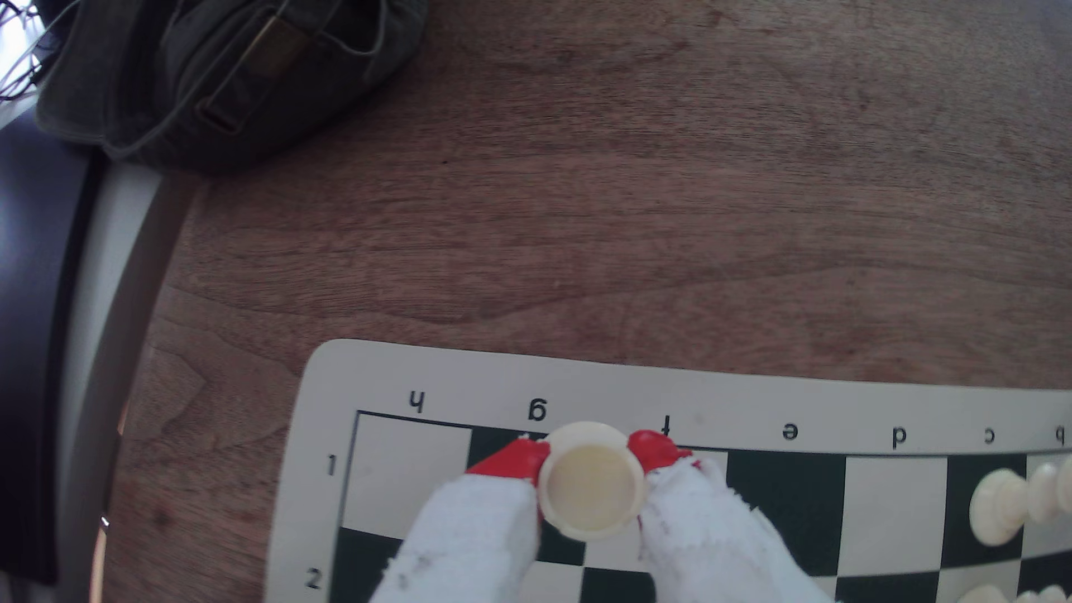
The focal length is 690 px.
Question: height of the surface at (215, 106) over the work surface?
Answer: 4.7 cm

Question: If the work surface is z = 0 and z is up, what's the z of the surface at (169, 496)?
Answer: 0.0 cm

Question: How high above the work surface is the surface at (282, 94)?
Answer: 3.8 cm

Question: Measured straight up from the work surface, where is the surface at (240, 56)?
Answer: 5.9 cm

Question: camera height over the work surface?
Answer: 19.8 cm

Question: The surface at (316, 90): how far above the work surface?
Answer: 3.2 cm

